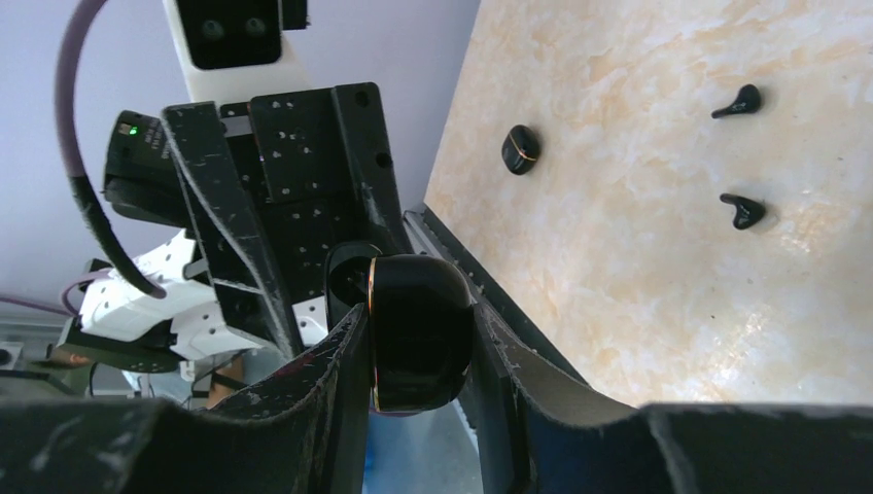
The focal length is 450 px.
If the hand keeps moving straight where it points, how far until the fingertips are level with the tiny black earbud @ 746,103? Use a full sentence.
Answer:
The gripper's remaining advance to be level with the tiny black earbud @ 746,103 is 6.2 inches.
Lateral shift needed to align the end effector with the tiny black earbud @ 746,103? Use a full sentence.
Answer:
Laterally, the tiny black earbud @ 746,103 lies away from the gripper tips by 7.5 inches right.
